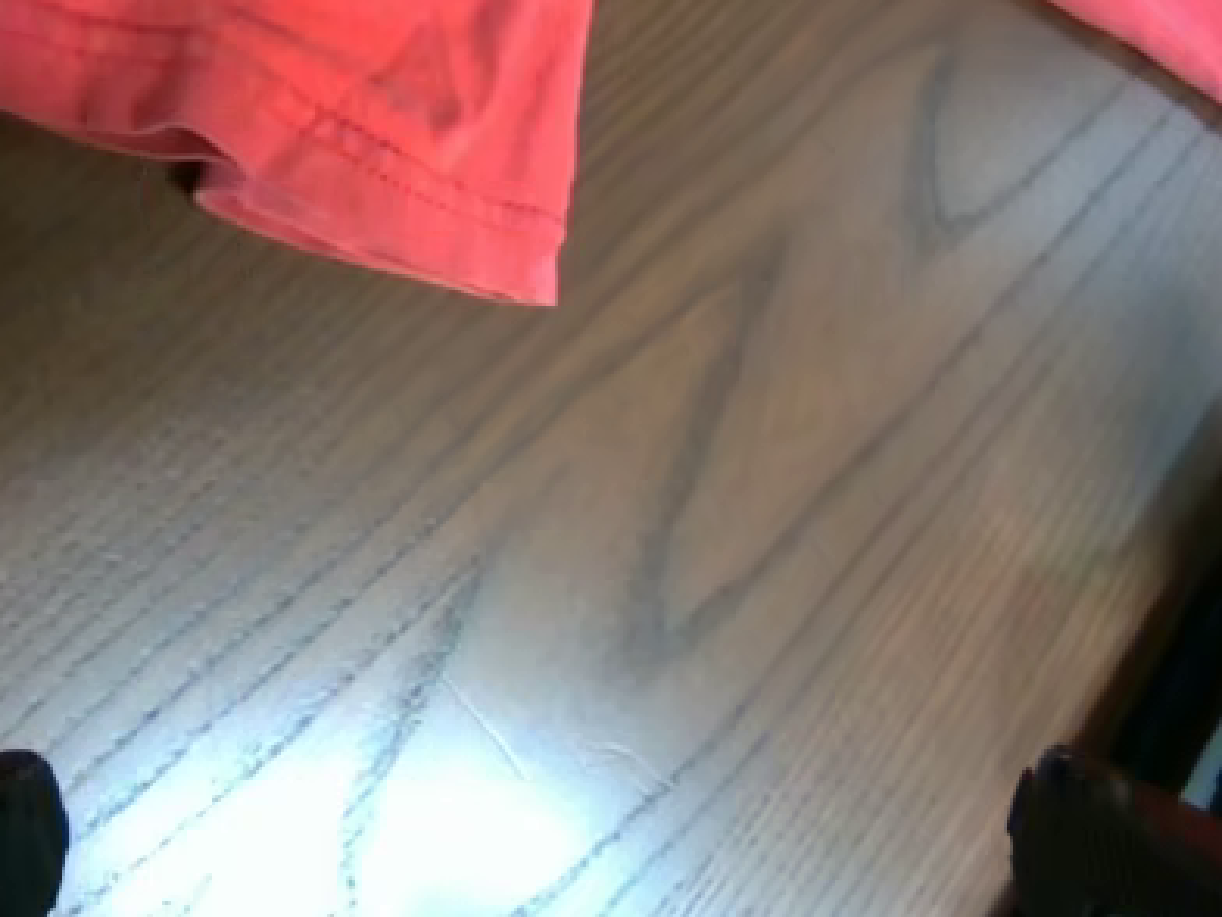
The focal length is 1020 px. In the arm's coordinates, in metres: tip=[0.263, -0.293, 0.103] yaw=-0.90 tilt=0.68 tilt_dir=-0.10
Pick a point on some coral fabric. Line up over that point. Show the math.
Coral fabric: at (310, 35)
Spot straight below the gripper: (251, 623)
Error right in the picture ≈ 0.006 m
Error up in the picture ≈ 0.109 m
Picture right, in the arm's axes = (cos(yaw), sin(yaw)) = (cos(-0.90), sin(-0.90)) = (0.622, -0.783)
Picture up, in the arm's axes = (-sin(yaw), cos(yaw)) = (0.783, 0.622)
Move = error right · picture right + error up · picture up = 0.006 · (0.622, -0.783) + 0.109 · (0.783, 0.622) = (0.089, 0.063) m
Goal = tip + move = (0.263, -0.293) + (0.089, 0.063) = (0.352, -0.230) m
Distance to move = √(0.089² + 0.063²) = 0.109 m
Lined up to begin with (within 0.02 m)? 0.109 ≥ 0.02, so no
